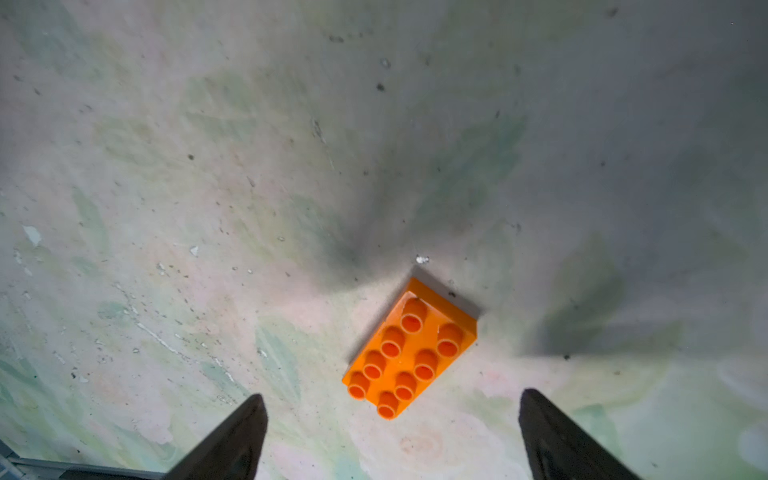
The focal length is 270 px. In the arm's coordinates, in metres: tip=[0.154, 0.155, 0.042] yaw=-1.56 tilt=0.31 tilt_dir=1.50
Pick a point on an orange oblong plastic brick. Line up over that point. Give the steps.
Orange oblong plastic brick: pixel (425, 334)
Spot straight below the gripper: (402, 356)
Error right in the image: about 0.009 m
Error up in the image: about 0.013 m
Image right, in the arm's axes = (cos(yaw), sin(yaw)) = (cos(-1.56), sin(-1.56)) = (0.011, -1.000)
Image up, in the arm's axes = (-sin(yaw), cos(yaw)) = (1.000, 0.011)
Move = error right * image right + error up * image up = 0.009 * (0.011, -1.000) + 0.013 * (1.000, 0.011) = (0.013, -0.009) m
New position = tip + move = (0.154, 0.155) + (0.013, -0.009) = (0.167, 0.146) m
Length of the move = sqrt(0.013^2 + (-0.009)^2) = 0.016 m
Lined up already (within 0.02 m)? 0.016 < 0.02, so yes
